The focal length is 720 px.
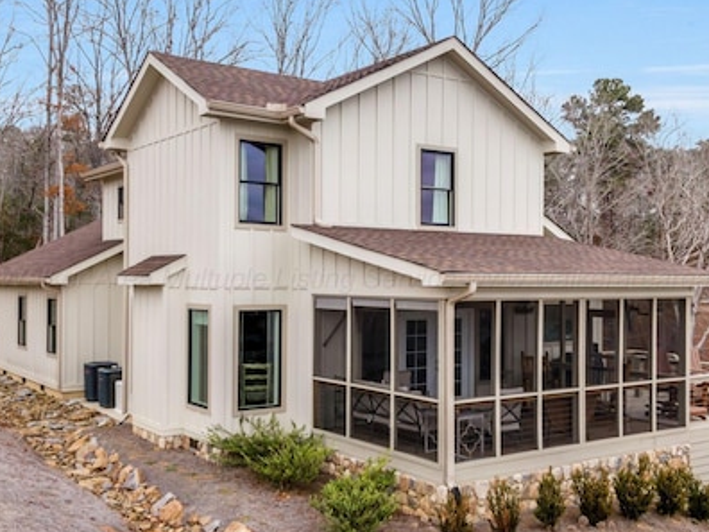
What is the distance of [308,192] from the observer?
1129 centimetres

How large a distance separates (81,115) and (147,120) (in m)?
19.5

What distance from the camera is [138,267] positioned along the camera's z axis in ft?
41.2

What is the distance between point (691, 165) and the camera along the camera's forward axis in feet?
75.4

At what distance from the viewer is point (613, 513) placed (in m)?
9.87

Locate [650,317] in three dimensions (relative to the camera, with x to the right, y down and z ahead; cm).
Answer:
(466, 82, 1115)

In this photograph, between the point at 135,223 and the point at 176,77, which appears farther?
the point at 135,223

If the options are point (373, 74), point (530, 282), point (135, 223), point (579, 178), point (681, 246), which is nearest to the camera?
point (530, 282)

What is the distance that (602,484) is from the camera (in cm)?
937

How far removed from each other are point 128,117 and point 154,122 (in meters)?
0.87

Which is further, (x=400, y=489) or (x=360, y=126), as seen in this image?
(x=360, y=126)

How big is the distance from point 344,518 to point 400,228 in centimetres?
525

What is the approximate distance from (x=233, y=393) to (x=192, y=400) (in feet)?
3.52

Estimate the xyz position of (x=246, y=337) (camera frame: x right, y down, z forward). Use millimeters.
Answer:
(-1698, 1127, 11234)

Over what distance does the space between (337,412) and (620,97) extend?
21.9 metres

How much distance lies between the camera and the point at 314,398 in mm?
11028

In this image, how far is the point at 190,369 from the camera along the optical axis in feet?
38.7

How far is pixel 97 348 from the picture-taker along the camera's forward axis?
53.2 ft

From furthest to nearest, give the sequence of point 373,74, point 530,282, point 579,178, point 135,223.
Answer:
point 579,178 → point 135,223 → point 373,74 → point 530,282

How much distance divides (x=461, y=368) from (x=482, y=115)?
4.76 m

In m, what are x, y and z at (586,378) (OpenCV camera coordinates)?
(3.46, 1.68, 10.59)

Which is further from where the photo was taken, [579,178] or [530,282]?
[579,178]

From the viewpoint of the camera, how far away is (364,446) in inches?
396
